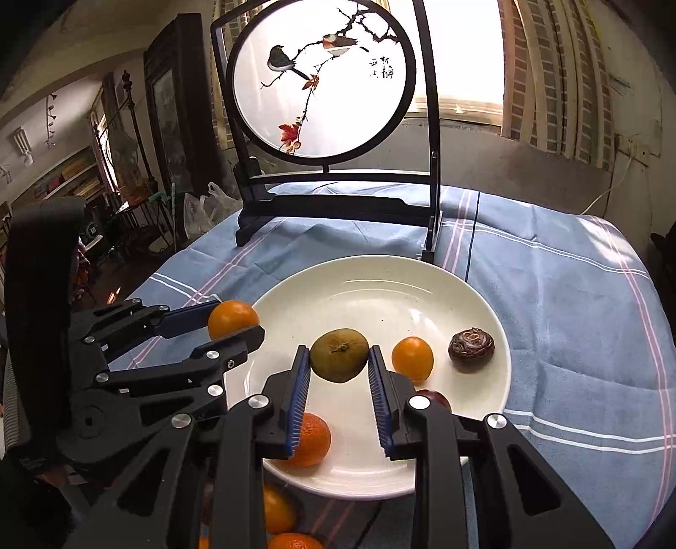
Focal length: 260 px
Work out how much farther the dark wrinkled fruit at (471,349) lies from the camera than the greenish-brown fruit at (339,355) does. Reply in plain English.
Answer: The camera's distance to the dark wrinkled fruit at (471,349) is greater than its distance to the greenish-brown fruit at (339,355) by 0.080 meters.
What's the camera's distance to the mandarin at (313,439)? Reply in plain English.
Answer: The mandarin at (313,439) lies at roughly 0.150 meters from the camera.
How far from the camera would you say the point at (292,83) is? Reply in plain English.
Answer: In this image, the depth of the point at (292,83) is roughly 0.296 meters.
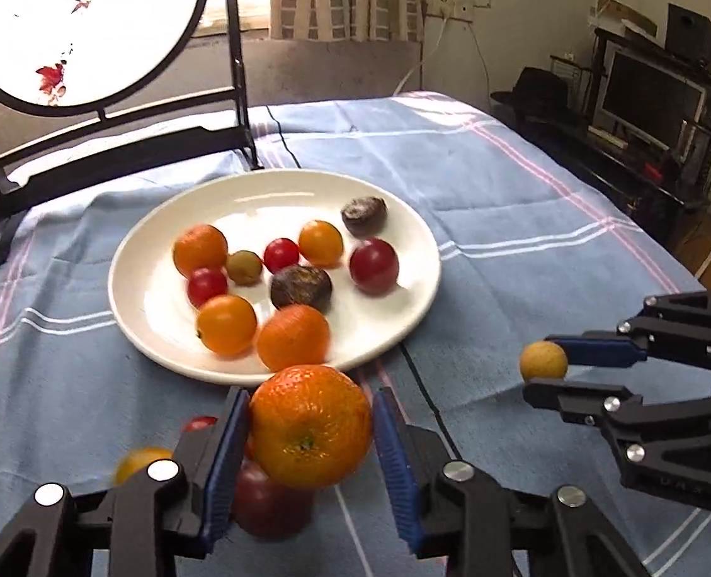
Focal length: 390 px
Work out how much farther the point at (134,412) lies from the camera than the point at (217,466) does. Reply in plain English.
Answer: The camera's distance to the point at (134,412) is greater than its distance to the point at (217,466) by 0.127 meters.
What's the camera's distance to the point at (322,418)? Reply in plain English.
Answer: The point at (322,418) lies at roughly 0.114 meters from the camera.
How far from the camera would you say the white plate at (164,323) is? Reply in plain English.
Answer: In this image, the depth of the white plate at (164,323) is roughly 0.255 meters.
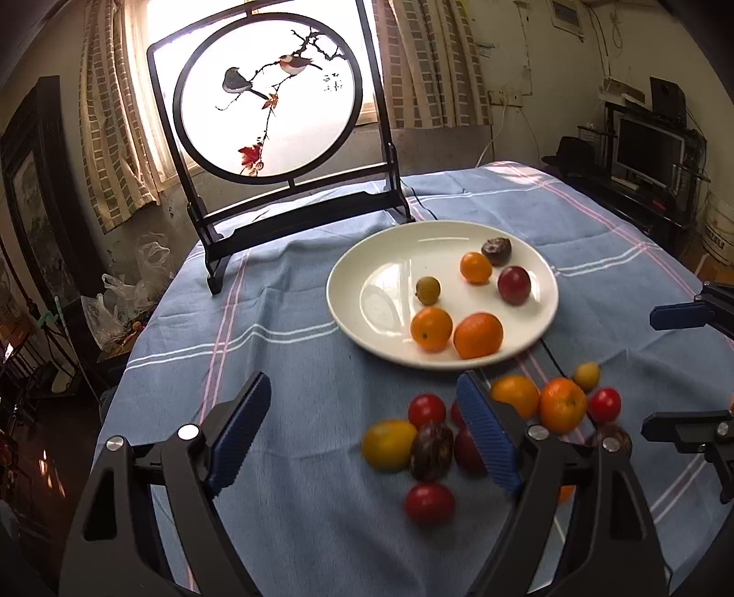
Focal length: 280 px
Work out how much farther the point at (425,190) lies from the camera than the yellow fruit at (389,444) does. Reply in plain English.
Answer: The camera's distance to the point at (425,190) is greater than its distance to the yellow fruit at (389,444) by 0.420 meters.
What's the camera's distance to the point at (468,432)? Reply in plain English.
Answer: The point at (468,432) lies at roughly 0.159 meters from the camera.
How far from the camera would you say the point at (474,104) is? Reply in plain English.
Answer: In this image, the depth of the point at (474,104) is roughly 0.807 meters.
